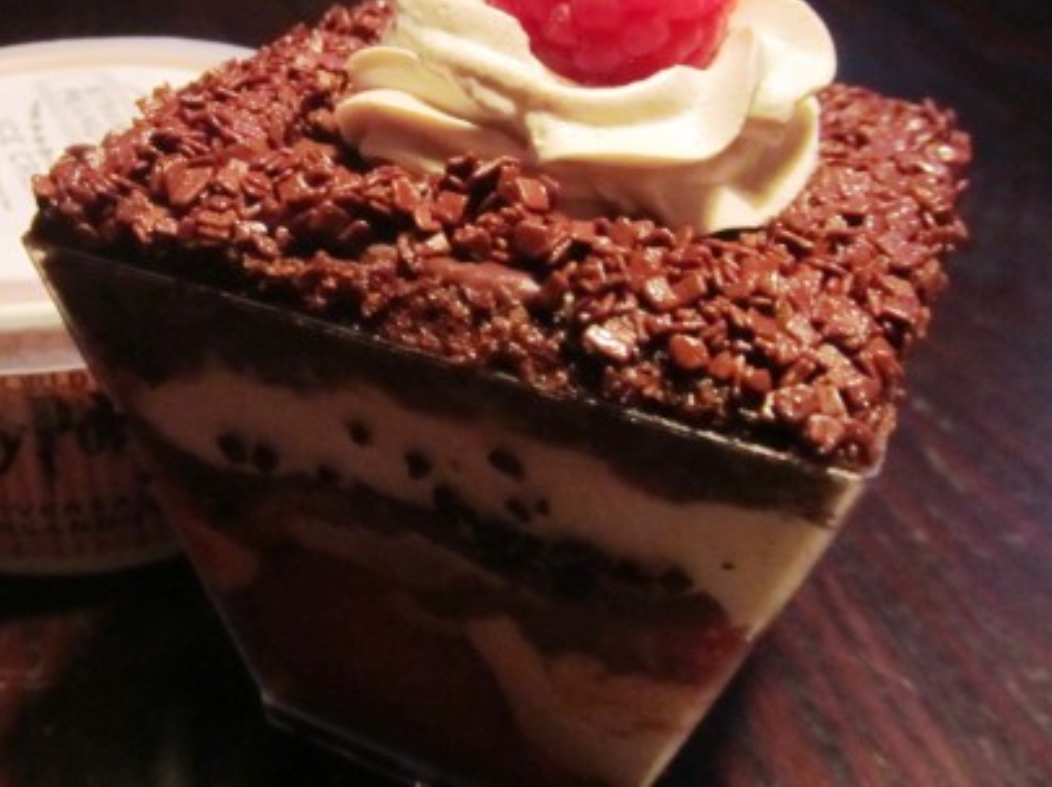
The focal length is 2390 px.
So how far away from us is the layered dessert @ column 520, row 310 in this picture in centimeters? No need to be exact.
20
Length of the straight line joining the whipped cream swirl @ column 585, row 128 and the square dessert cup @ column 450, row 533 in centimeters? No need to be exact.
4
